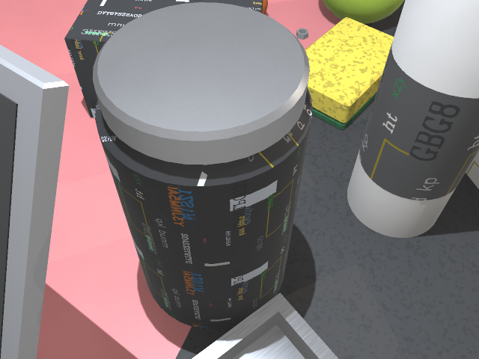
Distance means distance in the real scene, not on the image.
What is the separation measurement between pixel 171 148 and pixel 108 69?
38 mm

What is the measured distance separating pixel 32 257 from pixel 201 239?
6.0cm

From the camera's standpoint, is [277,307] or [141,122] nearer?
[141,122]

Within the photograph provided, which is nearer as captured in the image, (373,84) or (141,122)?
(141,122)

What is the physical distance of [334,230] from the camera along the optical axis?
0.973 feet

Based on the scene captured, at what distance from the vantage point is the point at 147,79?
0.155 meters

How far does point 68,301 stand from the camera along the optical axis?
266mm

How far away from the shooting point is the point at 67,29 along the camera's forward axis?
1.416 feet

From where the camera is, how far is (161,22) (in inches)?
6.94

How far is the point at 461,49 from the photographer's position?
7.41 inches

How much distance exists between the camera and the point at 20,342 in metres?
0.160

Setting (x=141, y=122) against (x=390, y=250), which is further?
(x=390, y=250)

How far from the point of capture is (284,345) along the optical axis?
0.814ft

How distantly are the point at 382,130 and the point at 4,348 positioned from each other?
0.196 meters

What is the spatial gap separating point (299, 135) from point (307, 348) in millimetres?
121

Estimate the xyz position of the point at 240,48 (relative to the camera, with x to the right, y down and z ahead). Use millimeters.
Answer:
(0, -47, 166)

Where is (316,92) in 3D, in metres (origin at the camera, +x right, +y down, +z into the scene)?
(0.057, -0.064, 0.344)
